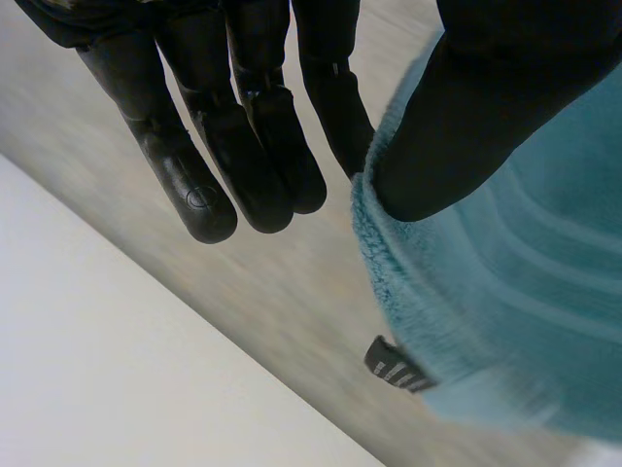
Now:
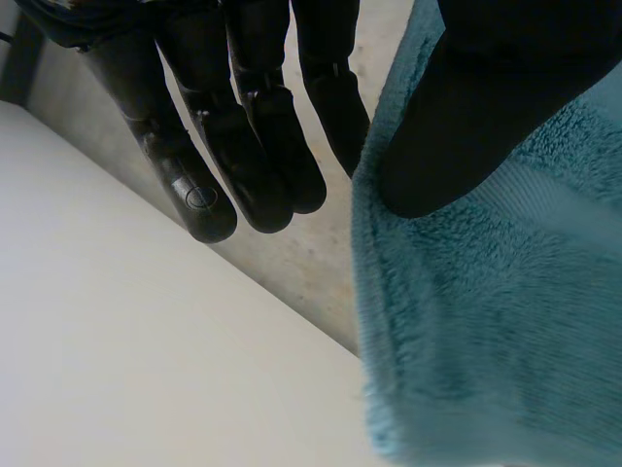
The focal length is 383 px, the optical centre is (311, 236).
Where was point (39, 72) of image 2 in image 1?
out of view
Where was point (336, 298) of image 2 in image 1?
[196, 267]
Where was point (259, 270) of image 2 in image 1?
[121, 235]
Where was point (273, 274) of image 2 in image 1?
[136, 240]
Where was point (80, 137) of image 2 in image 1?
out of view
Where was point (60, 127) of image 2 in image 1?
out of view
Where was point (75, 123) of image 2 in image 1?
out of view
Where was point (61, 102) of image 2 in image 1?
out of view
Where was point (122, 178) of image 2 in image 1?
out of view
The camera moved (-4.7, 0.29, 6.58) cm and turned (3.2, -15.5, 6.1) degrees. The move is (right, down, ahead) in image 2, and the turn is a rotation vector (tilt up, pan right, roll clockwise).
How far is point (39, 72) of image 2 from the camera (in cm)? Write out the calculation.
Match in image 1: out of view, so can't triangulate
Depth ≈ 78.7 cm
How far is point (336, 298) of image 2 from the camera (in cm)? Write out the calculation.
Match in image 1: (196, 267)
Lens distortion: small
Without the rotation = (196, 267) rotated by (-3.2, 15.5, -6.1) degrees = (307, 293)
Disparity in x = 307 - 336 = -29 px
Pixels from centre = 307 - 311 = -4 px
Depth = (focal length · move right - pixels from centre · move ahead) / disparity = (383 · (-4.7) - (-4) · 6.58) / (-29) = (-1800.1 - (-26.32)) / (-29) = -1773.78 / (-29) = 61.2 cm
